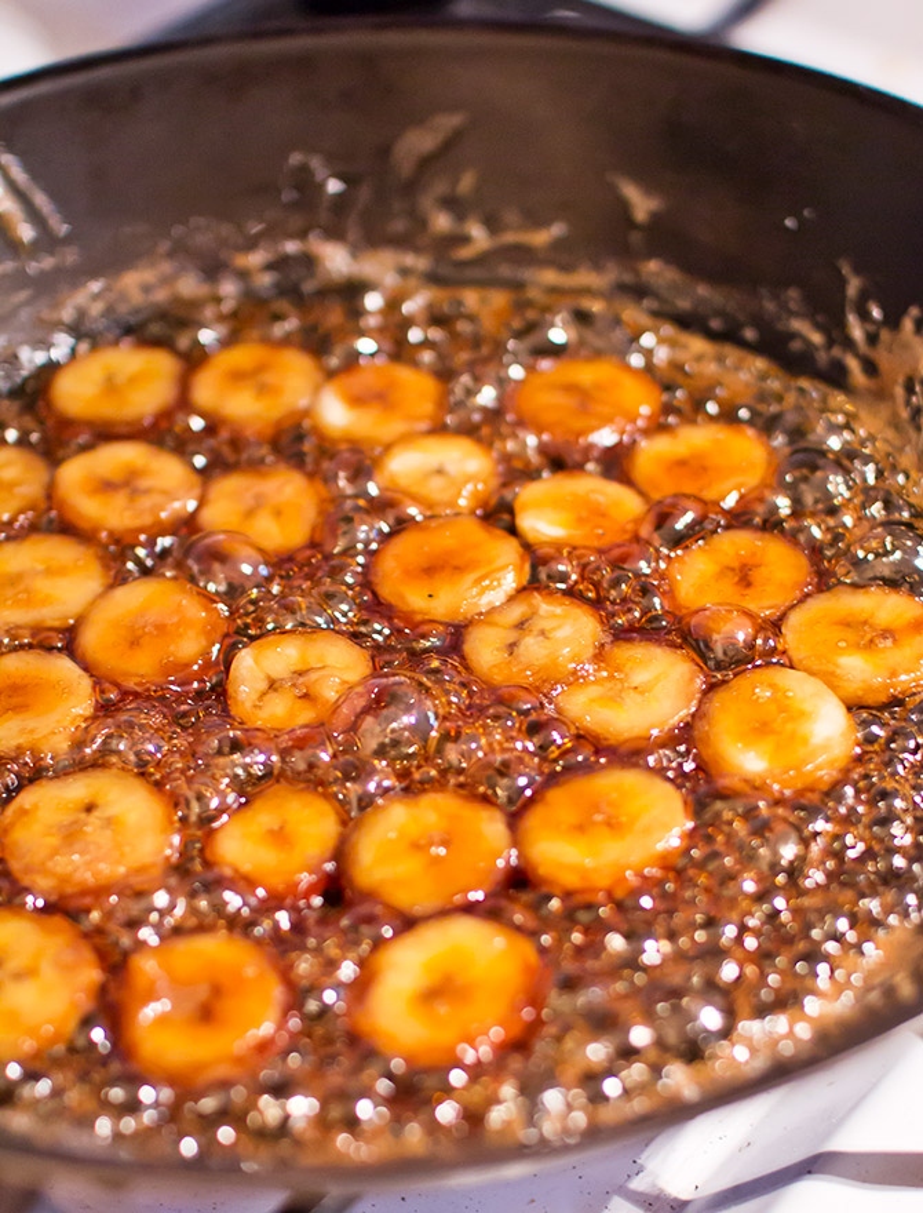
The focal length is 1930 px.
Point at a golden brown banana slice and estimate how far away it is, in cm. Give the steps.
Location: (448, 990)
Edges: (351, 1015), (542, 966)
Apparent span = √((542 - 351)² + (1015 - 966)²) = 197 px
True span ≈ 3.1 cm
Depth = focal length · true span / apparent span = 1930 · 3.1 / 197 = 30.4 cm
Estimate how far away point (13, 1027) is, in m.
0.301
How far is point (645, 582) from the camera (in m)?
0.377
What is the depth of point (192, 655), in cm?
36.4
